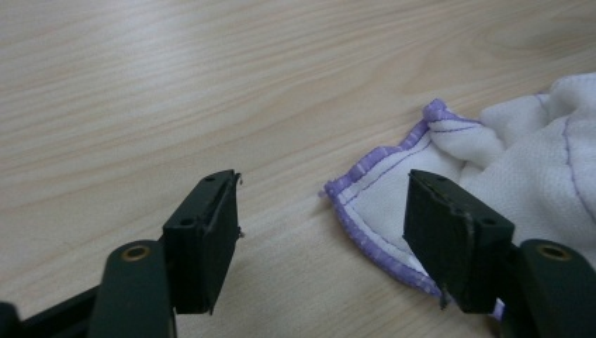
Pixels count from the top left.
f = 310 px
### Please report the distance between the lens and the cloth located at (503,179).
10.7 cm.

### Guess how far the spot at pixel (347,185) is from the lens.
13.0 cm.

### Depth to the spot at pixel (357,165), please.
13.1 cm.

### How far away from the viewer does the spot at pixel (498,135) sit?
12.9 cm.

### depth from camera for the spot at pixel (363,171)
13.0 cm.

